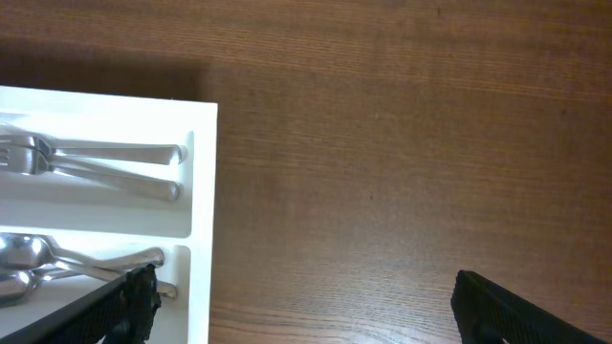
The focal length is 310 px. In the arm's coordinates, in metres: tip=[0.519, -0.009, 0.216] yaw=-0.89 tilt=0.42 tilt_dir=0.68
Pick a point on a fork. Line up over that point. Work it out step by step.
Fork: pixel (22, 161)
Going straight down, the gripper lands at: (304, 204)
Gap right in the picture: about -0.274 m
Gap up in the picture: about 0.043 m
Picture right, in the arm's axes = (cos(yaw), sin(yaw)) = (cos(-0.89), sin(-0.89)) = (0.629, -0.777)
Picture up, in the arm's axes = (-sin(yaw), cos(yaw)) = (0.777, 0.629)
Move = gap right * picture right + gap up * picture up = -0.274 * (0.629, -0.777) + 0.043 * (0.777, 0.629) = (-0.139, 0.240) m
Goal = tip + move = (0.519, -0.009) + (-0.139, 0.240) = (0.380, 0.231) m
Distance to move = sqrt((-0.139)^2 + 0.240^2) = 0.277 m
Lined up already (within 0.02 m)? 0.277 >= 0.02, so no
